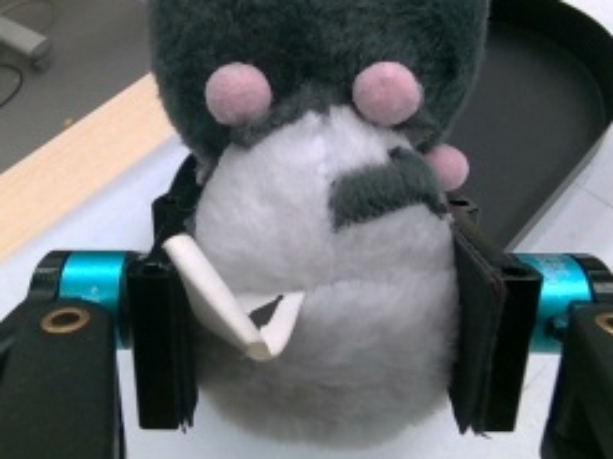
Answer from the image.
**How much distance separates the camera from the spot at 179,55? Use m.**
I'd say 0.076 m.

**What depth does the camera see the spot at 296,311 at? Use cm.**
7.7 cm or so.

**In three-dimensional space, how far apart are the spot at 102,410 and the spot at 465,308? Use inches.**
roughly 2.2 in

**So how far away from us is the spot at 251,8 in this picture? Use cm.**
7.0 cm.

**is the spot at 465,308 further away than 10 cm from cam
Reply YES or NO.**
NO.

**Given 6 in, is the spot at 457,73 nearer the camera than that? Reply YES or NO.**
YES.

